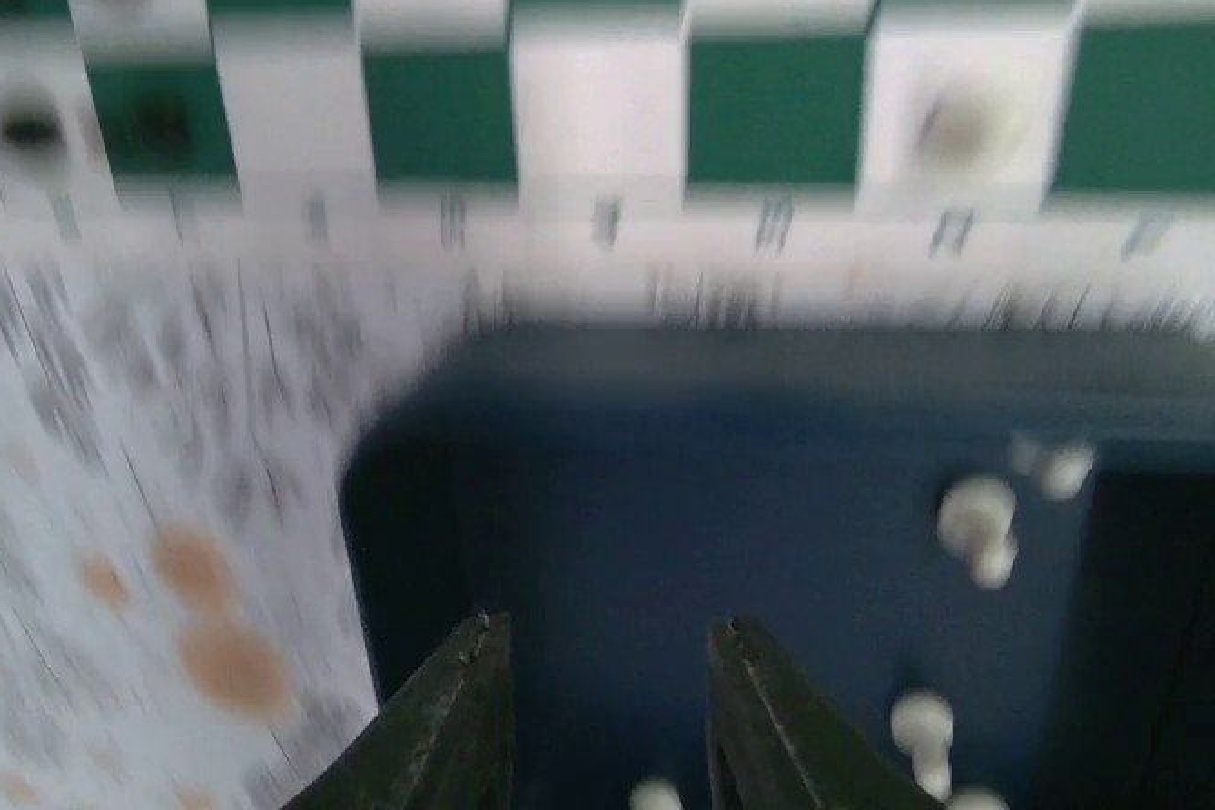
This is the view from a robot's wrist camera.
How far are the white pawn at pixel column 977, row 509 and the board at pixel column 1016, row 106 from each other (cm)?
Roughly 9.2 cm in a straight line.
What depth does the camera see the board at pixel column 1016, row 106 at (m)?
0.155 m or so.
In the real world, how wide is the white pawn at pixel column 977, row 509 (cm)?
Something like 1.6 cm.
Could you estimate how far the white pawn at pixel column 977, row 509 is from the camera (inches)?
I'd estimate 7.3 in.
